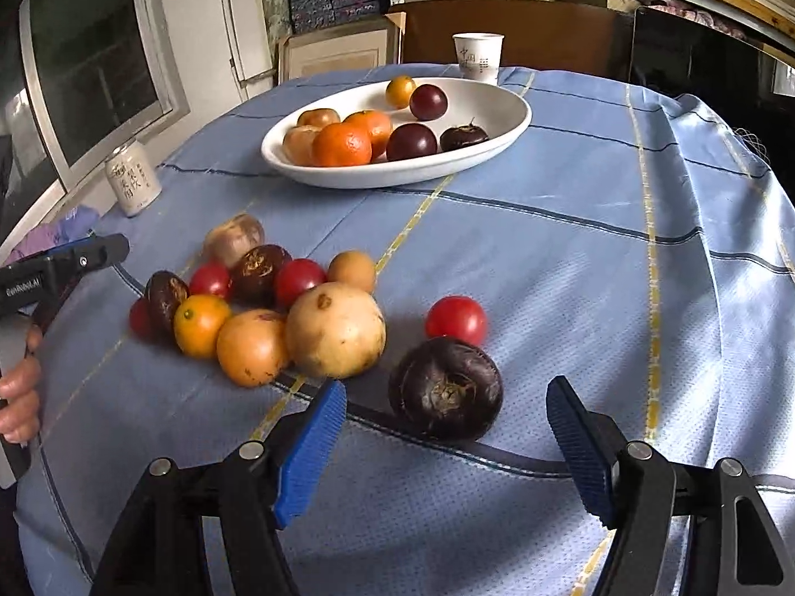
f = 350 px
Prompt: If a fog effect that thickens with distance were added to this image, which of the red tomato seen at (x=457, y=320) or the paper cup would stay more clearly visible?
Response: the red tomato

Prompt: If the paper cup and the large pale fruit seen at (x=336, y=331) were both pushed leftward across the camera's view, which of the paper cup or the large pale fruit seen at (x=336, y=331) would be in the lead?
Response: the large pale fruit

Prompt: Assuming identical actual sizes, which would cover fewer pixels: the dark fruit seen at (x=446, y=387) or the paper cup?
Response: the paper cup

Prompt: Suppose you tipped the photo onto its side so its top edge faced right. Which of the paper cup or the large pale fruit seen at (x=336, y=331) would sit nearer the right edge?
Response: the paper cup

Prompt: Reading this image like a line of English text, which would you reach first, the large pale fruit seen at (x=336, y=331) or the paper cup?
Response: the large pale fruit

